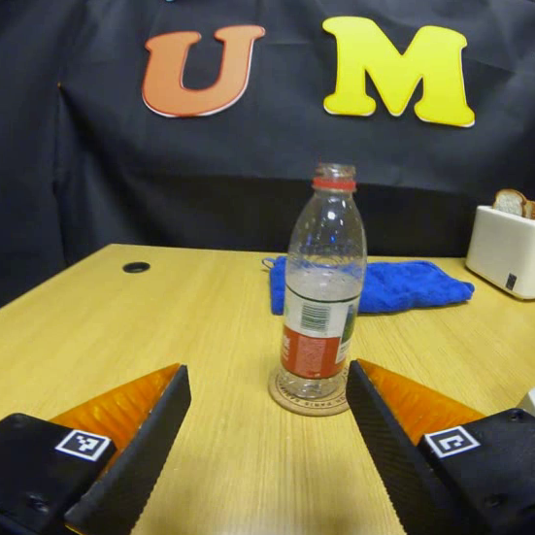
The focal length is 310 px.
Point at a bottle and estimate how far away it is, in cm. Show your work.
Pixel: (324, 277)
Edge pixels: (285, 274), (361, 288)
Size in the image = sqrt((361 - 285)^2 + (288 - 274)^2) = 77 px
Physical size ≈ 5.4 cm
Depth = focal length * physical size / size in the image = 310 * 5.4 / 77 = 21.7 cm
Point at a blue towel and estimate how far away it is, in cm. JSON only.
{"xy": [406, 284], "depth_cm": 44.5}
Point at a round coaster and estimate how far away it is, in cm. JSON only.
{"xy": [316, 408], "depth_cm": 22.0}
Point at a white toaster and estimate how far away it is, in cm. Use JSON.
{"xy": [518, 245], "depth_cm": 40.3}
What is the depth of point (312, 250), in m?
0.20
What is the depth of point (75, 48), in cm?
54.2
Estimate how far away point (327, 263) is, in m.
0.20
